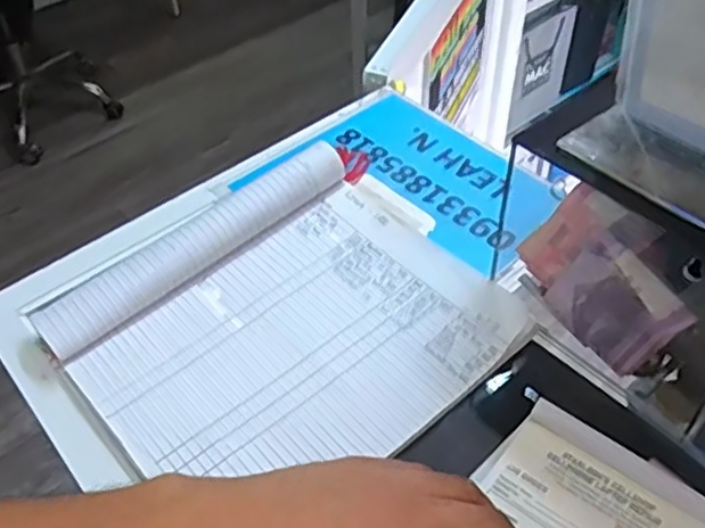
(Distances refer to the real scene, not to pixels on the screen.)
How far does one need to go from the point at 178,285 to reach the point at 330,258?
0.358 ft

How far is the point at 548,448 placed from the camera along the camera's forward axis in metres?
0.419

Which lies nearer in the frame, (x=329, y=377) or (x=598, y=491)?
(x=598, y=491)

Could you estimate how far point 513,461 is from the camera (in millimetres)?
414

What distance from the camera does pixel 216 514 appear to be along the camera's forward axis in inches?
12.43

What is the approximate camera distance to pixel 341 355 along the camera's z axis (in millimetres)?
469

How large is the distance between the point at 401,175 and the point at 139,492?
352 mm

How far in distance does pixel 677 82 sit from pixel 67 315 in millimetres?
392

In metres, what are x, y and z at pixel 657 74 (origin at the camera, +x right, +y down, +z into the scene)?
(0.158, -0.099, 0.388)

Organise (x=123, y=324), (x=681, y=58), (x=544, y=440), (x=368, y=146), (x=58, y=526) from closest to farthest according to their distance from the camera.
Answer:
1. (x=58, y=526)
2. (x=681, y=58)
3. (x=544, y=440)
4. (x=123, y=324)
5. (x=368, y=146)

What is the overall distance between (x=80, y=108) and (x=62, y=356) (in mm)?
2221

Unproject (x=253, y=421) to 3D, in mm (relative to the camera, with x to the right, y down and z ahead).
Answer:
(-60, 95, 437)

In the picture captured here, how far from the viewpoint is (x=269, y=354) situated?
0.469 meters

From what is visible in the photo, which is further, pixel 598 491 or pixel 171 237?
pixel 171 237

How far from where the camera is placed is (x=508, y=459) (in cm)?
41.6

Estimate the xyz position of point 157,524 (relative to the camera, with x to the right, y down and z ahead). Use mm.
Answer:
(-84, 112, 310)

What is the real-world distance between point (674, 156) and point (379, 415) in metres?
0.218

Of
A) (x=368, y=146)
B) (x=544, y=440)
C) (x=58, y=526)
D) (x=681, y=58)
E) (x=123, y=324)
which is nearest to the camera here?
(x=58, y=526)

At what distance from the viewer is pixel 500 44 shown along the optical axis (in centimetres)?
123.1

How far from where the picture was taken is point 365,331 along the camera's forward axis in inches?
18.95

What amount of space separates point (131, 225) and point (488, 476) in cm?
32.8

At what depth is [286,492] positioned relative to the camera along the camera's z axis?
32.6cm

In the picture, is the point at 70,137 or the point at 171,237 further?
the point at 70,137
